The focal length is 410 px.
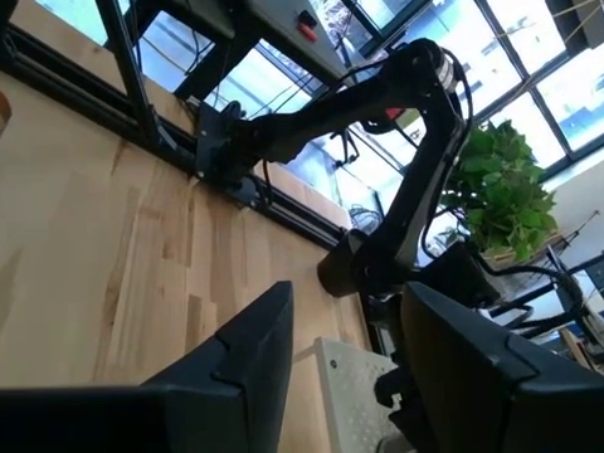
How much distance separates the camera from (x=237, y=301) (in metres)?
0.59

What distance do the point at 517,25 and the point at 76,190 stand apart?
156.86 inches

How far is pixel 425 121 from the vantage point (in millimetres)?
473

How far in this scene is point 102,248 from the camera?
1.574 feet

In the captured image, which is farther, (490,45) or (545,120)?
(545,120)

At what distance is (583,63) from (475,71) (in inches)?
39.40

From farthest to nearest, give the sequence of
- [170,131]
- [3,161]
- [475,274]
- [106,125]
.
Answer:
1. [170,131]
2. [106,125]
3. [3,161]
4. [475,274]

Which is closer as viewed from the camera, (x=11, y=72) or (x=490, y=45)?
(x=11, y=72)

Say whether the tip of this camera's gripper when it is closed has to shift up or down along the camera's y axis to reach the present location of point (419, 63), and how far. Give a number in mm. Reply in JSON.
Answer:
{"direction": "up", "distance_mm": 208}

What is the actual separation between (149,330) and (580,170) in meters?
5.07

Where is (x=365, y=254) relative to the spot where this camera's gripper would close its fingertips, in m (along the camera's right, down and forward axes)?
(0.062, 0.015, 0.375)

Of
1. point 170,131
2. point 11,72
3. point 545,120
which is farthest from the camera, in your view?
point 545,120

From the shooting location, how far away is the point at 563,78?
3.72 metres

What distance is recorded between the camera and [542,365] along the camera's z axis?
0.06 meters

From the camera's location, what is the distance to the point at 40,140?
497mm

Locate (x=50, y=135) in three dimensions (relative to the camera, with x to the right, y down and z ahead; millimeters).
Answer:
(-311, -113, 512)

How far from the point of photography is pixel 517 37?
347.1cm

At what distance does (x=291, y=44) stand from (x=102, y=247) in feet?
2.49

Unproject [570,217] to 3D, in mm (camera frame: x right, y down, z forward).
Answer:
(3037, -107, 4463)

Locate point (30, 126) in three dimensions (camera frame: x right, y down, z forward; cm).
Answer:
(-32.6, -12.0, 49.7)

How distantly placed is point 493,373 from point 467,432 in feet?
0.05

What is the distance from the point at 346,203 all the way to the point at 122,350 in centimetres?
279.1

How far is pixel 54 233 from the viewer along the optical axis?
44.6cm

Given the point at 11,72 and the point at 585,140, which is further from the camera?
the point at 585,140

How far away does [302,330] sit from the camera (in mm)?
665

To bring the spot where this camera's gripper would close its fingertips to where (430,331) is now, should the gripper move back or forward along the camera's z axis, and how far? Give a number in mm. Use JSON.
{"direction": "back", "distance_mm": 24}

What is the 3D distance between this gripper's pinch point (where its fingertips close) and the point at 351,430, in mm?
328
